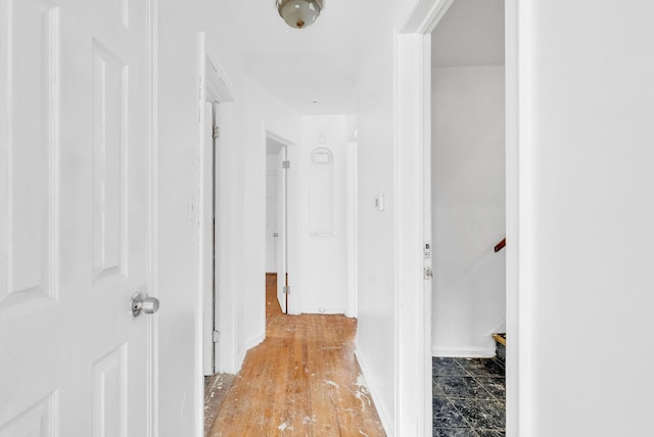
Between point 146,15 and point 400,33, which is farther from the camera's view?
point 400,33

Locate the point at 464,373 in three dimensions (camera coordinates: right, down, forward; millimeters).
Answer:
(1012, 1139, 2492)

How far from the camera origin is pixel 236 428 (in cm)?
182

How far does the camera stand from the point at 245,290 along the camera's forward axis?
2.86 meters

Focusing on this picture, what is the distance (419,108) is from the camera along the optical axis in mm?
1571

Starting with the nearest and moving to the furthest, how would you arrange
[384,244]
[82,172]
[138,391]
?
[82,172]
[138,391]
[384,244]

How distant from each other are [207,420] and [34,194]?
5.73ft

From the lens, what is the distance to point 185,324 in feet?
4.82

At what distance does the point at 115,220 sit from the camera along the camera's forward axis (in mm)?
872

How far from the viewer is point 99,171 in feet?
2.62

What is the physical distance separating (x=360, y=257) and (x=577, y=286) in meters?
2.26

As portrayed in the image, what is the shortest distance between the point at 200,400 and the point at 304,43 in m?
2.36

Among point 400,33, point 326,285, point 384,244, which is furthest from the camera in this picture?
point 326,285

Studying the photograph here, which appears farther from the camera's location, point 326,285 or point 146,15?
point 326,285

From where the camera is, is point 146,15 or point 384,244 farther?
point 384,244

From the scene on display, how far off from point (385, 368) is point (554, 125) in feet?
5.14

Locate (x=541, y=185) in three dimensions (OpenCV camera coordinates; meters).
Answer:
(0.42, -0.07, 0.67)

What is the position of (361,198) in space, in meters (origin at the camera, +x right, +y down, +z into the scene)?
(0.28, -0.16, 2.78)

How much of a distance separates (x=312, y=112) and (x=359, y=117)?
125cm

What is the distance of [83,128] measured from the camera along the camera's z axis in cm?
73

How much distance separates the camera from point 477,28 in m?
2.19

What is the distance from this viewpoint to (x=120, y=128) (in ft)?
2.92

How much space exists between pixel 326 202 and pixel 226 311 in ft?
6.25
